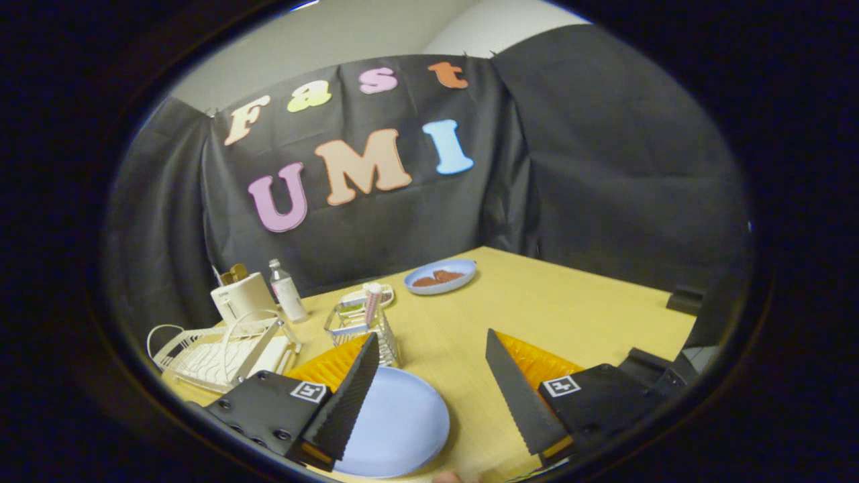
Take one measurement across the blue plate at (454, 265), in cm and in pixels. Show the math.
Actual size: about 19.5 cm
Opposite edges: (405, 285), (476, 269)
Apparent size = sqrt((476 - 405)^2 + (285 - 269)^2) = 73 px
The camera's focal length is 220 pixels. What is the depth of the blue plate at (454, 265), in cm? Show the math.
Distance from the camera = focal length * actual size / apparent size = 220 * 19.5 / 73 = 58.8 cm
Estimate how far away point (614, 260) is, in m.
0.646
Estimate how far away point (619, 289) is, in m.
0.284
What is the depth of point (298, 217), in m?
0.834
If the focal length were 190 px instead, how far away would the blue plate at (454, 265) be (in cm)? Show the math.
Distance from the camera = focal length * actual size / apparent size = 190 * 19.5 / 73 = 50.8 cm
